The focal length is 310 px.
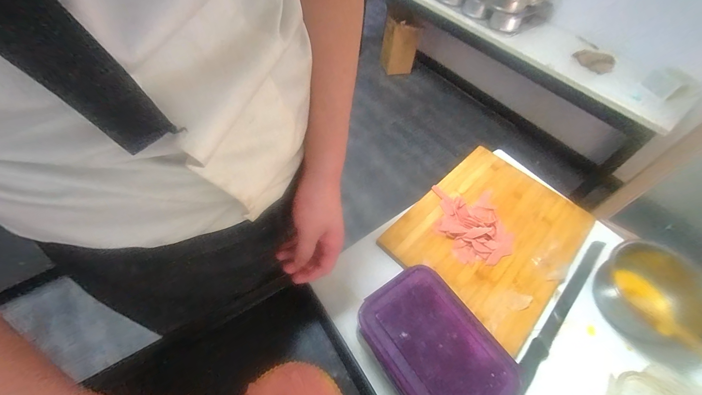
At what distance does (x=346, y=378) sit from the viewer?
476 millimetres

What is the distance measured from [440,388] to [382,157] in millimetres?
1683

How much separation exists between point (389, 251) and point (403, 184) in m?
1.294

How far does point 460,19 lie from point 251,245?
180.3cm

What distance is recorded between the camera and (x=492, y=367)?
404 mm

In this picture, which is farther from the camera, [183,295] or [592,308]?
[592,308]

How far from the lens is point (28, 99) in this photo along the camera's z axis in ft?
0.536

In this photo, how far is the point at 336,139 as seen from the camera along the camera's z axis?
14.38 inches

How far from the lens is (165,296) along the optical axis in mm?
388

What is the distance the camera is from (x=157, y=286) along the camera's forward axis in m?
0.376

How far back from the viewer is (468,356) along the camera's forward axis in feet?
1.342

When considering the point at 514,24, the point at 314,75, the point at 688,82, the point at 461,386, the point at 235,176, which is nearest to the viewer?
the point at 235,176

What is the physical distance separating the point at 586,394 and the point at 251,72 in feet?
2.395

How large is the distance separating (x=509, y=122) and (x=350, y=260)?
2.258 m

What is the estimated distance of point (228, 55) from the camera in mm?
224

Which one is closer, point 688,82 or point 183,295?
point 183,295

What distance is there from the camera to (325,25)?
34.4cm

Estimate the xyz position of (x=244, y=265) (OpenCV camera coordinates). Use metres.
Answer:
(-0.148, 0.095, 0.429)

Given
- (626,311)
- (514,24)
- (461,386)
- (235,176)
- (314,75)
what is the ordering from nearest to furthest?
1. (235,176)
2. (314,75)
3. (461,386)
4. (626,311)
5. (514,24)

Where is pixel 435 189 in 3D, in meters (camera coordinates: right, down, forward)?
(0.189, -0.018, 0.687)

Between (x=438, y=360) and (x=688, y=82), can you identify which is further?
(x=688, y=82)

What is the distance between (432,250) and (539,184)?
0.344 metres

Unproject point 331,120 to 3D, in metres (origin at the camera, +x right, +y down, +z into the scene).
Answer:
(-0.023, -0.090, 0.362)
